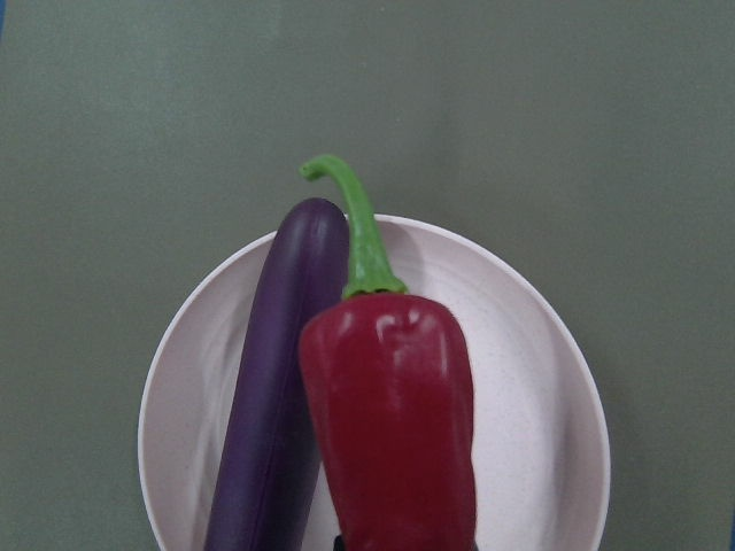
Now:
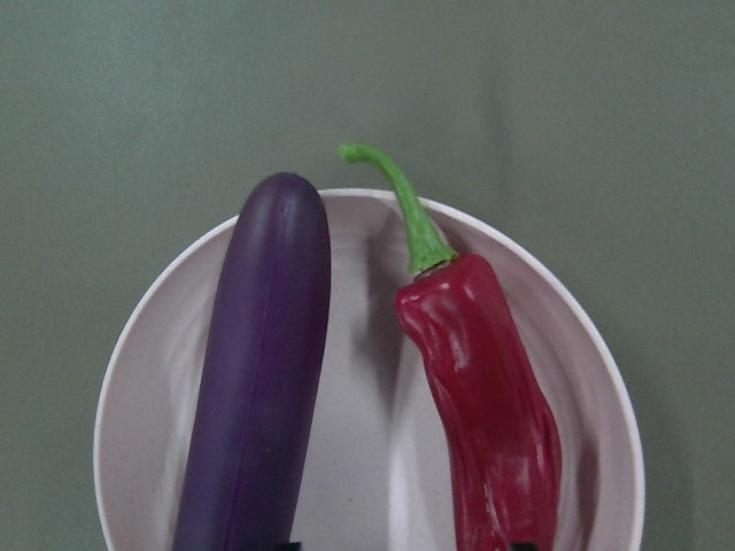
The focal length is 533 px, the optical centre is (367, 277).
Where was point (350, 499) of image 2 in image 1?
hidden
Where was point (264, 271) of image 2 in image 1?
[298, 283]
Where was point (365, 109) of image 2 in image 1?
[384, 139]
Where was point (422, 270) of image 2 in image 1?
moved
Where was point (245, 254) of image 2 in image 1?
[282, 267]
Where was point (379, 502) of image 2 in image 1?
hidden
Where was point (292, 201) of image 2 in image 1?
[323, 224]
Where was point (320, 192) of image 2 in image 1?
[344, 214]
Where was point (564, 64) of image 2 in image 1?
[559, 109]
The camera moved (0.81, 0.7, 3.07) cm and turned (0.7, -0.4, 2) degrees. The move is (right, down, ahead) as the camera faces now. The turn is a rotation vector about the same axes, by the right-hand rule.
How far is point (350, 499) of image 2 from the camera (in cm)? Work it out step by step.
In image 1: hidden, so can't triangulate
Depth by eye ≈ 20.8 cm
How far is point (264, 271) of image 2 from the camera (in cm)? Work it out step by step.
In image 1: (298, 283)
Lens distortion: small
With the camera's turn undone = (298, 283) rotated by (-0.7, 0.4, -2) degrees = (302, 292)
Shift in x = 302 - 264 = 38 px
Pixels from centre = 302 - 367 = -65 px
Depth = (focal length × move right - pixels from centre × move ahead) / shift = (533 × 0.81 - (-65) × 3.07) / 38 = (431.73 - (-199.55)) / 38 = 631.28 / 38 = 16.6 cm
